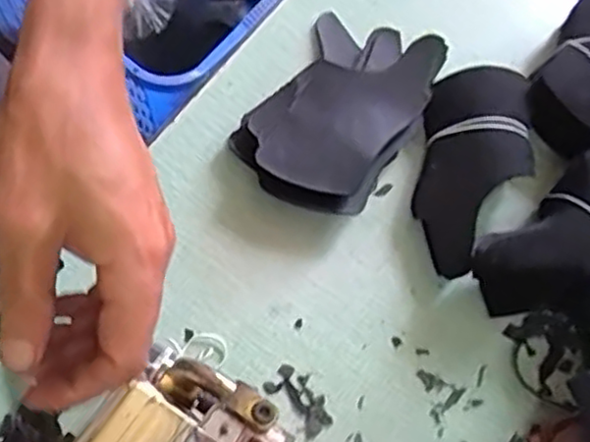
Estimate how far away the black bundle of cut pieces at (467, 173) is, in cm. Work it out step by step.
Edges: (487, 66), (457, 278)
Actual size ≈ 15.0 cm
Size in pixels = √((487 − 457)² + (278 − 66)²) = 214 px
Focal length ≈ 670 px
Distance from the camera = focal length × actual size ÷ size in pixels = 670 × 15.0 ÷ 214 = 47.0 cm
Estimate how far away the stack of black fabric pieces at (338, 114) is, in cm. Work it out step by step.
Edges: (393, 29), (281, 198)
Actual size ≈ 14.7 cm
Size in pixels = √((393 − 281)² + (198 − 29)²) = 203 px
Distance from the camera = focal length × actual size ÷ size in pixels = 670 × 14.7 ÷ 203 = 48.5 cm
